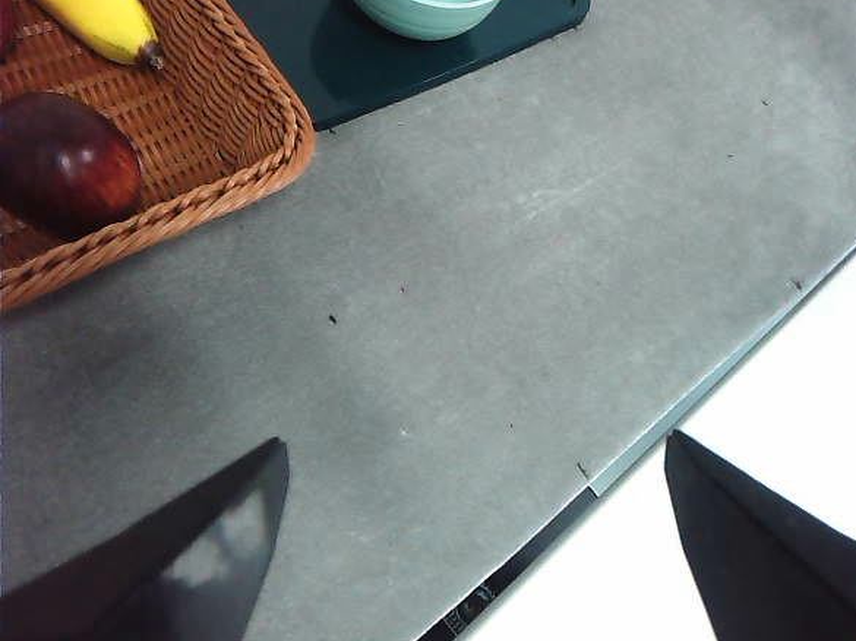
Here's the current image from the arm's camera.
measured fingertip distance to the plum at (x=66, y=163)	249 mm
